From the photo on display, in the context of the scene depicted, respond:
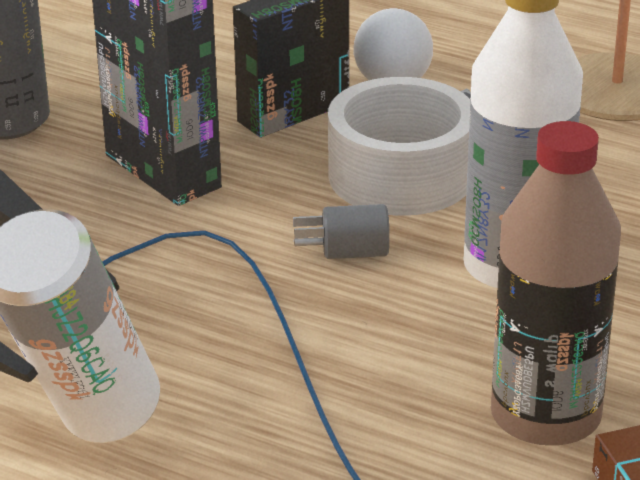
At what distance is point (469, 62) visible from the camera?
4.301 ft

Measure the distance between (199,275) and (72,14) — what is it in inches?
14.60

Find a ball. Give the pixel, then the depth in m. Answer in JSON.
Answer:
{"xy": [393, 45], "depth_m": 1.241}

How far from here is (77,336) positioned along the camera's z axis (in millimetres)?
821

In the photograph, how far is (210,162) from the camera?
1154mm

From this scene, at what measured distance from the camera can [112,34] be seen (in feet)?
3.726

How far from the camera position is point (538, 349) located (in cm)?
92.1

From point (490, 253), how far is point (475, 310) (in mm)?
36

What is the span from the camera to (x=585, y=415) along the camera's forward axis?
95.0 cm

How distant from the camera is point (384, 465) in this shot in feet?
3.095

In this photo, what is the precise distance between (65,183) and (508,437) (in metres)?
0.374

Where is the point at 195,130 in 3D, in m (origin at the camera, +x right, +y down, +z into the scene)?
(-0.079, -0.070, 1.133)

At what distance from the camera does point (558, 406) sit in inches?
37.01

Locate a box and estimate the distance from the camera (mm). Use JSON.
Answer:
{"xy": [288, 60], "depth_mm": 1206}

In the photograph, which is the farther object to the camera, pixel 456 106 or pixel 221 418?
pixel 456 106

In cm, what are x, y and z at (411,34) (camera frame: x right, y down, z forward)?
(6.4, -14.3, 124.4)

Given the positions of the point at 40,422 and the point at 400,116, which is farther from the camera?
the point at 400,116

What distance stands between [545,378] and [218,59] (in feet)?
1.572

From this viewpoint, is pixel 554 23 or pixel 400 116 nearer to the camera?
pixel 554 23
